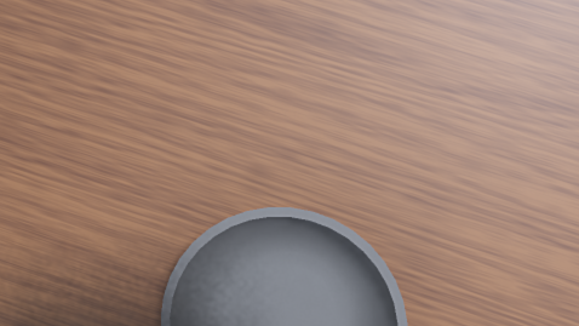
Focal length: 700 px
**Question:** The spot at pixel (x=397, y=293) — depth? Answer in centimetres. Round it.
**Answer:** approximately 22 cm

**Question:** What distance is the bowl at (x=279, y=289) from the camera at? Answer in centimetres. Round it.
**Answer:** approximately 24 cm

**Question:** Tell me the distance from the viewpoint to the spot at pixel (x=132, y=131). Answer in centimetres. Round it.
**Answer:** approximately 25 cm

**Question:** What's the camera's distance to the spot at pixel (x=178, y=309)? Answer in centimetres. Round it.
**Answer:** approximately 23 cm

